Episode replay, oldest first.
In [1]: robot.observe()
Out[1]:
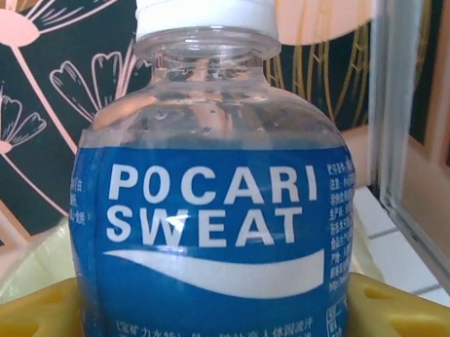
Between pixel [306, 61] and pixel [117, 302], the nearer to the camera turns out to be pixel [117, 302].
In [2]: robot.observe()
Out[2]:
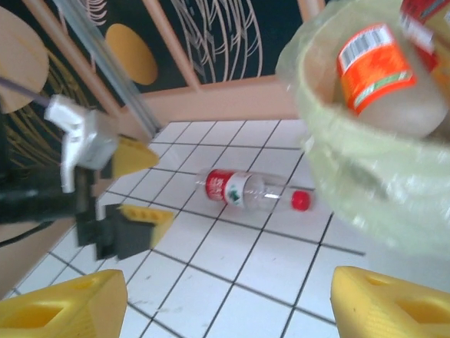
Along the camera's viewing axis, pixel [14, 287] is 27 in out.
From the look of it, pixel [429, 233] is 5 in from the camera.
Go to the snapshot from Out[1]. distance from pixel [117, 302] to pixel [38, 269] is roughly 11 in
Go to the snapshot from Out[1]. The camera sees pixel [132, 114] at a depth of 3 in.
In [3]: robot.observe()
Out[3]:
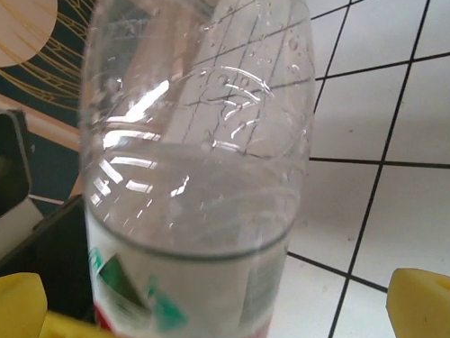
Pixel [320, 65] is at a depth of 17 in.
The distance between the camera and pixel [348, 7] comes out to 17 in.
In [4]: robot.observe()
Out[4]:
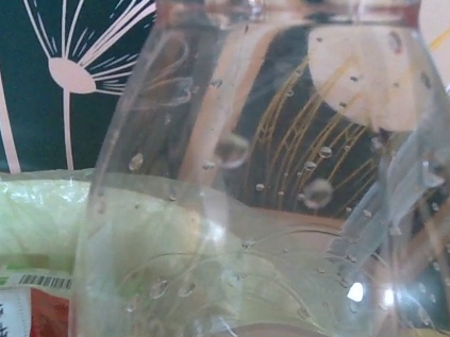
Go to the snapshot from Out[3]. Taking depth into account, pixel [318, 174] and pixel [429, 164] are 4 in apart.
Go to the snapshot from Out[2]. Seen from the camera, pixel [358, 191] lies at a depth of 7 in.
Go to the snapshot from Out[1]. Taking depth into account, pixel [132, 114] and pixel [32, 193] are 21 in apart.
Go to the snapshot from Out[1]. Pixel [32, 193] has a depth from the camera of 21 in.
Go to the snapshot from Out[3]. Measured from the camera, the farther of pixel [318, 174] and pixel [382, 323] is pixel [318, 174].
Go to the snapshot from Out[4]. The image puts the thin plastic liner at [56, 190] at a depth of 9 in.
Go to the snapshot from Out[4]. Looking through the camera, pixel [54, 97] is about 16 in away.
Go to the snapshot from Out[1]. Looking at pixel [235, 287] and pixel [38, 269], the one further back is pixel [38, 269].
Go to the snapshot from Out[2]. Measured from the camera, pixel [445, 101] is 7 in away.
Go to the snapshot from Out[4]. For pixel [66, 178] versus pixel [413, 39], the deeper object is pixel [413, 39].
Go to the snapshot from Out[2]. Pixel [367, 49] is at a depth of 9 in.
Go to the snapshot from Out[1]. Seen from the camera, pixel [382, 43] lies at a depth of 20 in.
